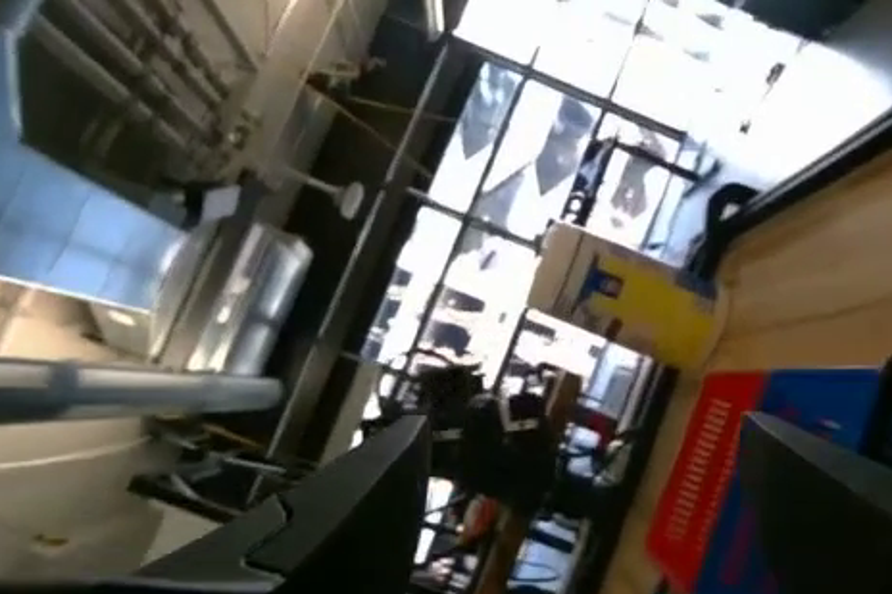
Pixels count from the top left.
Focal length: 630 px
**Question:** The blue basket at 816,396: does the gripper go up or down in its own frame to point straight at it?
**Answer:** Move down.

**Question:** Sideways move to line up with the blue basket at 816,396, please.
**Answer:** I'd say 149 millimetres right.

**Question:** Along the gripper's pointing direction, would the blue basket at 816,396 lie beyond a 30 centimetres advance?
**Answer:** No.

